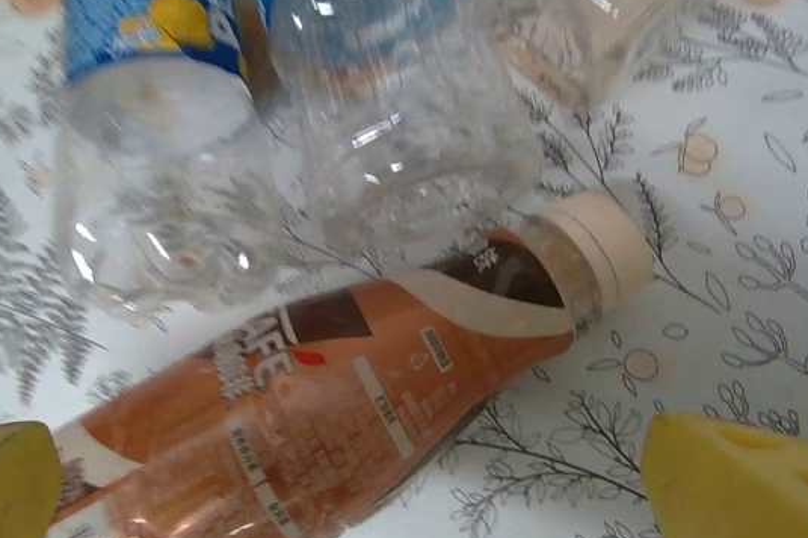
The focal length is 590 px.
Which is horizontally closer to the right edge of the image, the cream cap @ (607,236) or the orange bottle @ (236,461)?

the cream cap

If a line-scan sensor read this frame column by column starting from the left edge, which would it capture first, the cream cap @ (607,236) or the orange bottle @ (236,461)?

the orange bottle

Using screen coordinates where y increases downward, is the dy needed to move a cursor from the cream cap @ (607,236) to the orange bottle @ (236,461) positive or negative?

positive

